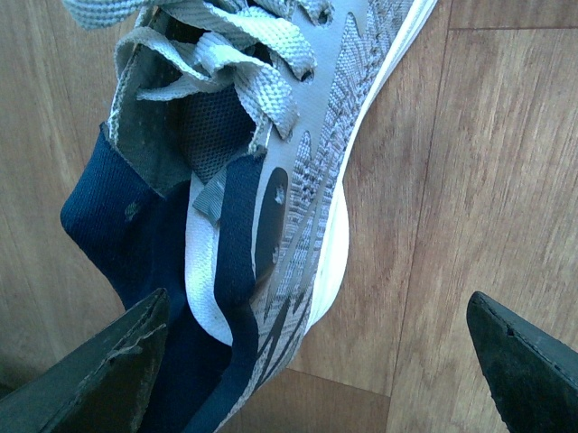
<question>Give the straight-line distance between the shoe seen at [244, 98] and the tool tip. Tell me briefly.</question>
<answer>The distance from the fingertips to the shoe seen at [244, 98] is 56 mm.</answer>
